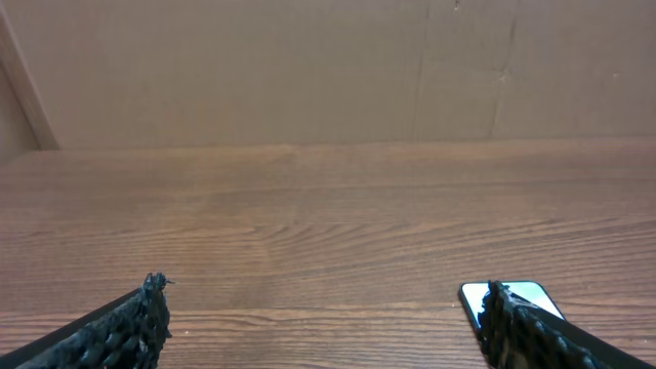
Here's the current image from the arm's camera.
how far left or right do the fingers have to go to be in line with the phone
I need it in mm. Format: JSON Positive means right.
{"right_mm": 182}
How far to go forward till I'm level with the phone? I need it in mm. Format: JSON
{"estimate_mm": 160}
